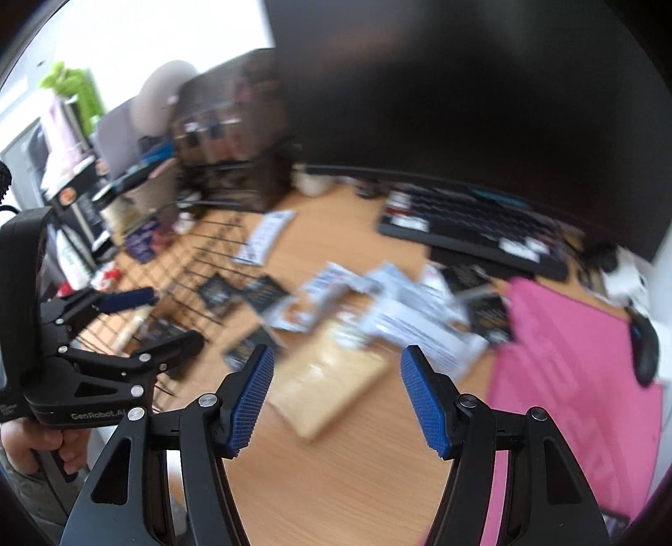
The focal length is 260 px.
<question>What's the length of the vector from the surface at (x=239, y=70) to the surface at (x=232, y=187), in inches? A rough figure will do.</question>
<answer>10 in.</answer>
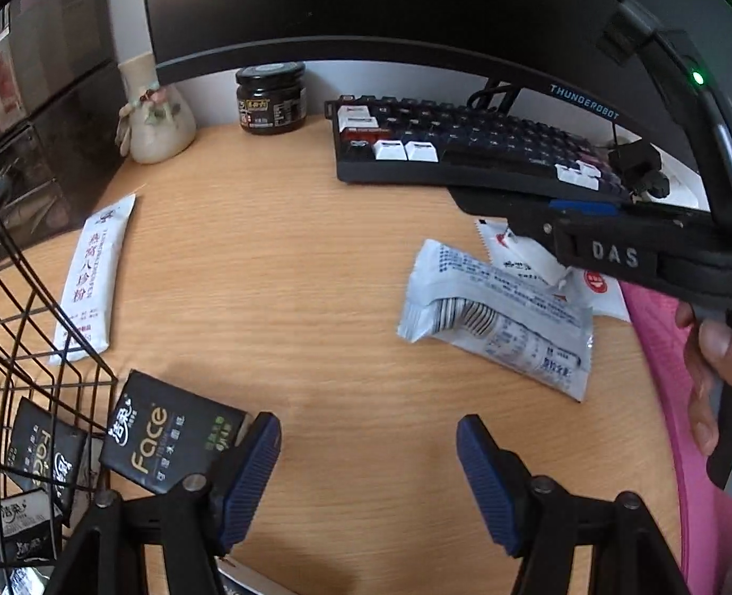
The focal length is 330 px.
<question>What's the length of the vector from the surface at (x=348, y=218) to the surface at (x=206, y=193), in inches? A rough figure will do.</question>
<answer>4 in.</answer>
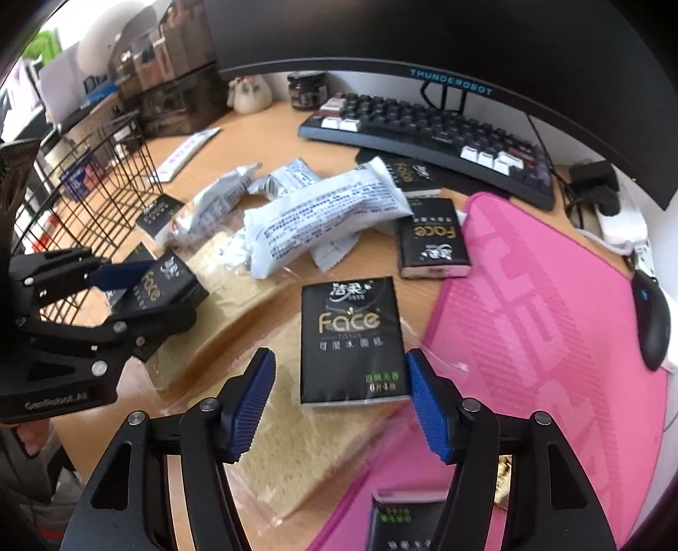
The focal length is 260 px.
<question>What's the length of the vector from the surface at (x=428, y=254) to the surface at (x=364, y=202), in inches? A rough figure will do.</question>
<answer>2 in.</answer>
